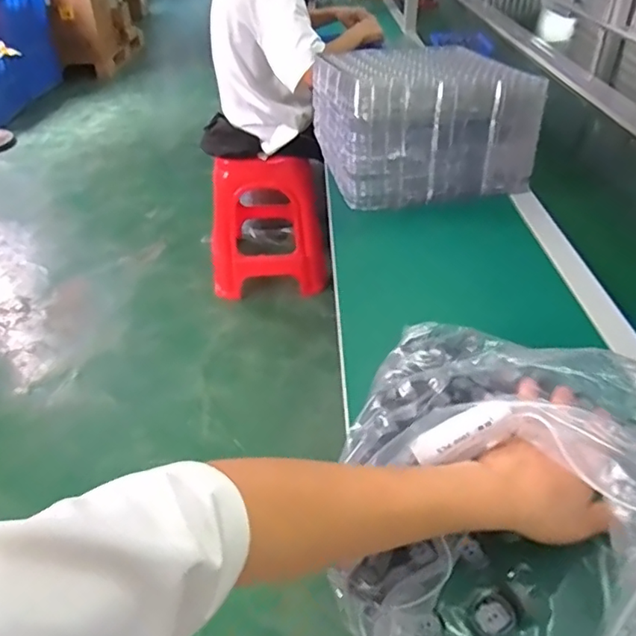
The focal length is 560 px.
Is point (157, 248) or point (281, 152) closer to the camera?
point (281, 152)

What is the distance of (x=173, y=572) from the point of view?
26.6 centimetres

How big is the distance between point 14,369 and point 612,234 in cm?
180.4

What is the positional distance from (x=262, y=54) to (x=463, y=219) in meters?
0.804

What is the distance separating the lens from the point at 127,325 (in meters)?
1.739

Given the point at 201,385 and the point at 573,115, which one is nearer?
the point at 201,385

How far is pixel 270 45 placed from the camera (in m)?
1.327

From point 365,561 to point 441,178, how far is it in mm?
609

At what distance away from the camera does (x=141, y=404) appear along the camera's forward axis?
4.669 ft

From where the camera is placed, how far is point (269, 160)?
1576 millimetres

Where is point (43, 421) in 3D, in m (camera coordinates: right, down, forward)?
(-0.698, 0.263, 1.415)

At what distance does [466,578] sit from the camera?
0.415 metres

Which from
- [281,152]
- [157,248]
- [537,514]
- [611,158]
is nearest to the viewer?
[537,514]

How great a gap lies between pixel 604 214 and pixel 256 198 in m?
1.153

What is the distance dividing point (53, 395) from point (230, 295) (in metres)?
0.585

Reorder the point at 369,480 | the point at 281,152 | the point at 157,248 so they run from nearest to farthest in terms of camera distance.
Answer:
the point at 369,480
the point at 281,152
the point at 157,248

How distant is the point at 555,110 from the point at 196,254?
1.396 m

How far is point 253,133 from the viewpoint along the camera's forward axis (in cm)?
155.0

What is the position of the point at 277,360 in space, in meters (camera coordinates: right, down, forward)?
(-0.121, 0.127, 1.648)

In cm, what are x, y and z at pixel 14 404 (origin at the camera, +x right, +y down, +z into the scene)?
(-77.8, 22.1, 142.6)

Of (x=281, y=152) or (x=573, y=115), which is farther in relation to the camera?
(x=573, y=115)

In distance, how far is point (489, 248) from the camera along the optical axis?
84.3 centimetres

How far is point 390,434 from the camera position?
0.467 meters
